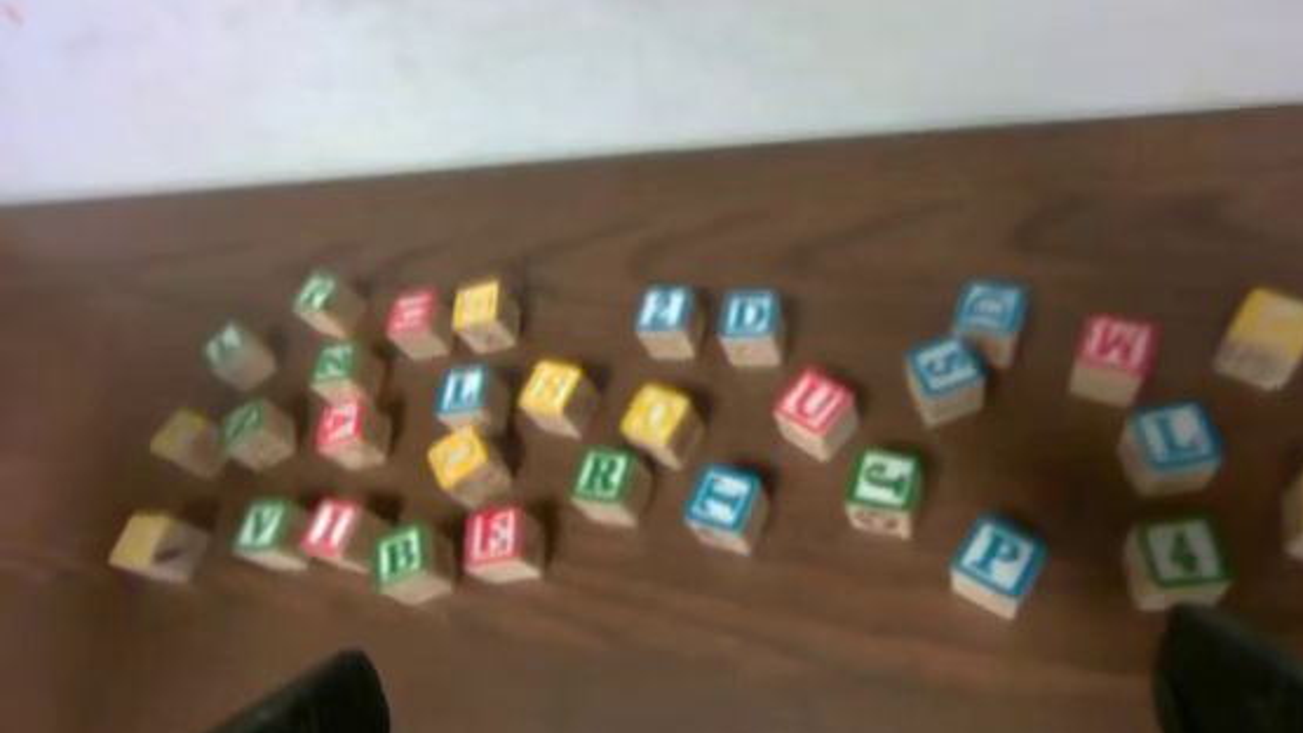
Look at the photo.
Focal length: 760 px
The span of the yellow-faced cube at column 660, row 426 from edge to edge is 4 cm.
